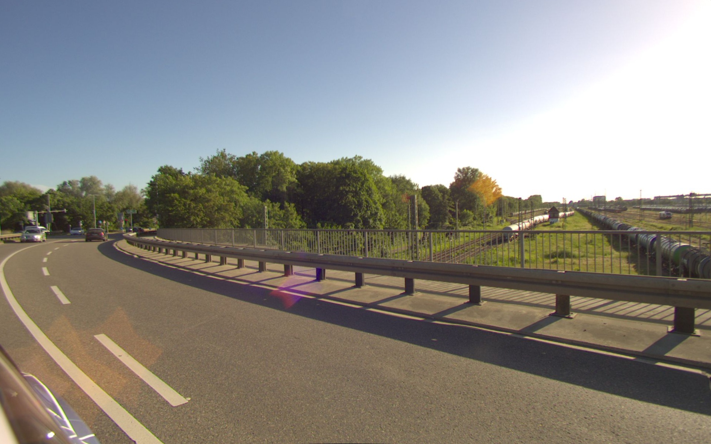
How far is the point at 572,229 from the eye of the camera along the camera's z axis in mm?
7487

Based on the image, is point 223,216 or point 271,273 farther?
point 223,216

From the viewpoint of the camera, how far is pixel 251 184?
7844 centimetres

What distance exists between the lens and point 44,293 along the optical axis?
28.3 ft

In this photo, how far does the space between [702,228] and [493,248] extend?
3.59 meters

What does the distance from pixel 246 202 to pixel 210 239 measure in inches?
1813

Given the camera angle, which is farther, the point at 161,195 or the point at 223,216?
the point at 161,195

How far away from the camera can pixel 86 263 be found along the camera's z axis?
1628 centimetres

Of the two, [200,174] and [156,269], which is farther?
[200,174]

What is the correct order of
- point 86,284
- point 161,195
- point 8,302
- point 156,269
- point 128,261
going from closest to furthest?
point 8,302 < point 86,284 < point 156,269 < point 128,261 < point 161,195

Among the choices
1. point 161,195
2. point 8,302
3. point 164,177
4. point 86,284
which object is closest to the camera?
point 8,302

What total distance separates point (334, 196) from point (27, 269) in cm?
6585

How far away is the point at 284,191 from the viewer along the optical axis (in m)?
77.2

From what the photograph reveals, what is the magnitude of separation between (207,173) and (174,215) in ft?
92.5

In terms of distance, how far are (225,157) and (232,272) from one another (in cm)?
6969

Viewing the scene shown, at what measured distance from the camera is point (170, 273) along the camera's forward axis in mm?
12116

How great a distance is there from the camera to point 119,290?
8971 mm

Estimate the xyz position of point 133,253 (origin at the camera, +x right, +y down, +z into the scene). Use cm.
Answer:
(-1227, 182, 2096)

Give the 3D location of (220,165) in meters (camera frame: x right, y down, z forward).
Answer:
(-27.54, -11.46, 78.49)

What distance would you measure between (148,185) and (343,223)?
4118cm

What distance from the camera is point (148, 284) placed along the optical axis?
32.3ft

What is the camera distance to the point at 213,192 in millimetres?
61775

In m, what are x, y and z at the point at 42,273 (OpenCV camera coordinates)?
(-10.35, 1.73, 12.44)
